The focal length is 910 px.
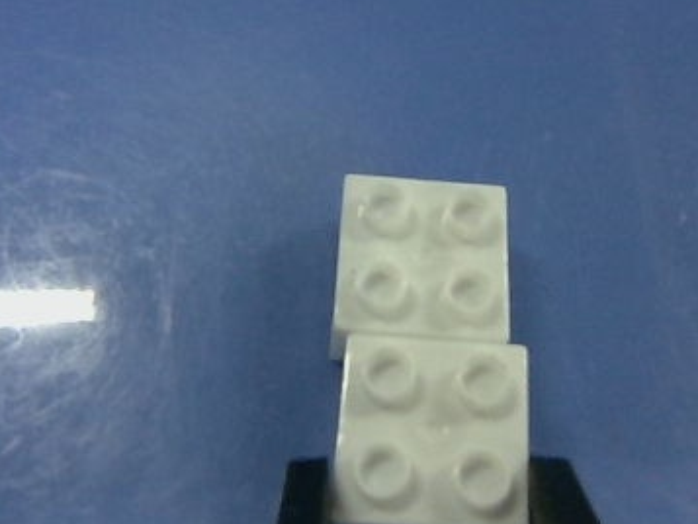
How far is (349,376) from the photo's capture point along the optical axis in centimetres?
15.9

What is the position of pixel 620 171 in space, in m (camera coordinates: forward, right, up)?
(0.204, 0.062, 0.021)

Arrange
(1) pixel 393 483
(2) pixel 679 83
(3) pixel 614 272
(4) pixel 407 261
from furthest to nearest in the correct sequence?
(2) pixel 679 83
(3) pixel 614 272
(4) pixel 407 261
(1) pixel 393 483

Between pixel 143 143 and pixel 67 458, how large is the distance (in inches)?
2.71

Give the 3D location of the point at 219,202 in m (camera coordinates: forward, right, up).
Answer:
(0.196, -0.028, 0.013)

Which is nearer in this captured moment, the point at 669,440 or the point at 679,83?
the point at 669,440

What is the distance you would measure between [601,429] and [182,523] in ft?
0.267

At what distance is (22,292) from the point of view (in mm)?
186

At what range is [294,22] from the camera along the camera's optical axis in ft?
0.711

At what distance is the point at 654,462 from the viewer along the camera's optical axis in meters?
0.178

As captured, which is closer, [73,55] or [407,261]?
[407,261]

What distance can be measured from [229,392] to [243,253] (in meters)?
0.030

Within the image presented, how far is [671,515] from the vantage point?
0.175 meters

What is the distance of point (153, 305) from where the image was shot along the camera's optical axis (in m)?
0.186

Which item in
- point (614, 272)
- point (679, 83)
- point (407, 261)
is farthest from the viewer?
point (679, 83)

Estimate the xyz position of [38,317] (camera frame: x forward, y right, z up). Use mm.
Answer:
(184, -62, -11)

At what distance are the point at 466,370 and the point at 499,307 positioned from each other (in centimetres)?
1.7

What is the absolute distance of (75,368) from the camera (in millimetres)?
180

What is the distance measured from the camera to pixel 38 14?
0.701ft

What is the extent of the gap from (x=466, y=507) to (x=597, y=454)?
0.135 feet

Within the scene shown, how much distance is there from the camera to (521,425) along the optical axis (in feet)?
0.506

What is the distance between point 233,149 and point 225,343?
4.5 centimetres

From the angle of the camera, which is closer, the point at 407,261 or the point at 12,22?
the point at 407,261
